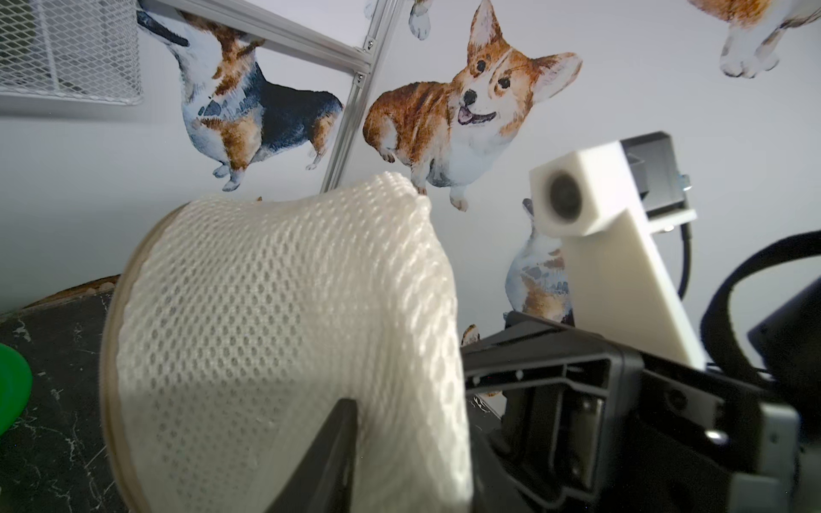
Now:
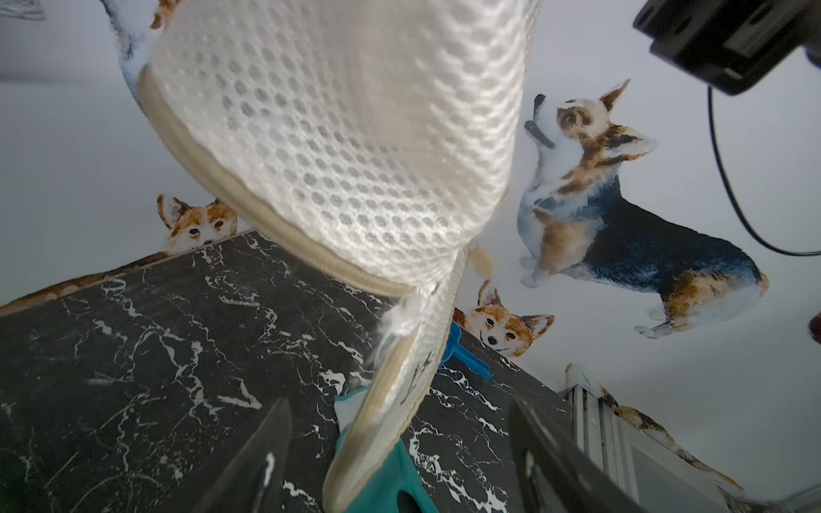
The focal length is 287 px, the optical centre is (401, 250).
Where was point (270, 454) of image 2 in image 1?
on the gripper
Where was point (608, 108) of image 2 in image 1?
hidden
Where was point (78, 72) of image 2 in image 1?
[148, 113]
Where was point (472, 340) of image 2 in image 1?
hidden
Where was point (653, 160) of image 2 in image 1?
hidden
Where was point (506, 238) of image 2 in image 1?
[495, 291]
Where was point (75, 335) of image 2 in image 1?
hidden
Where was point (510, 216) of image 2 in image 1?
[501, 274]
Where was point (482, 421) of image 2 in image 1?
hidden
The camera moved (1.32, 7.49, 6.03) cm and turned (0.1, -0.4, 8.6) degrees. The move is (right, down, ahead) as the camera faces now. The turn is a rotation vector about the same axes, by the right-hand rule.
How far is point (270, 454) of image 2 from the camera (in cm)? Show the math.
Match in image 1: it moves with the camera, so can't triangulate
Estimated depth ≈ 7.8 cm
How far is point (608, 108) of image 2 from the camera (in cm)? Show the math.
Match in image 1: hidden, so can't triangulate
Estimated depth ≈ 42.1 cm
